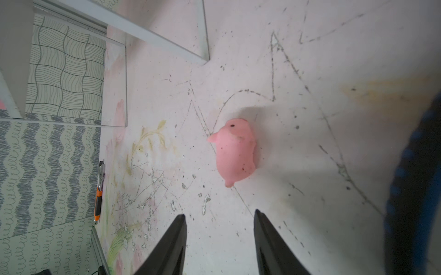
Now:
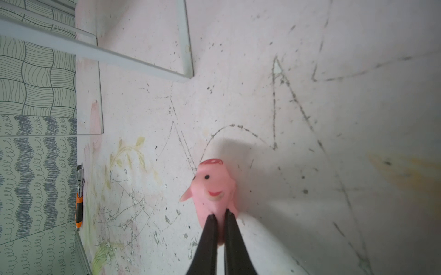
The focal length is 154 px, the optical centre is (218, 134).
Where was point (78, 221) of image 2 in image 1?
[96, 214]
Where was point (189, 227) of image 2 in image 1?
[203, 186]
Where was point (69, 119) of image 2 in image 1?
[95, 121]
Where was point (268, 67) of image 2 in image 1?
[267, 40]
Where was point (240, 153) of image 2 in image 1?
[247, 111]
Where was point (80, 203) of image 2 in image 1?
[100, 196]
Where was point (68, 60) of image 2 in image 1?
[98, 70]
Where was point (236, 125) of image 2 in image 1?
[243, 90]
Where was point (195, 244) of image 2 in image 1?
[208, 199]
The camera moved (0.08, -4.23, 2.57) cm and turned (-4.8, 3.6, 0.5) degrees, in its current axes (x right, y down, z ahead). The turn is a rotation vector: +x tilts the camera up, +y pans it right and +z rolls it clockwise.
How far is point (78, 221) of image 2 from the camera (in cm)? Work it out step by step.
In image 1: (96, 214)
Lens distortion: small, but non-square pixels can throw off triangulation
Depth by eye ≈ 47.3 cm
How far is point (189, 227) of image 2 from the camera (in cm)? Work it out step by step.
In image 1: (203, 186)
Lens distortion: small, but non-square pixels can throw off triangulation
Depth by eye ≈ 14.5 cm
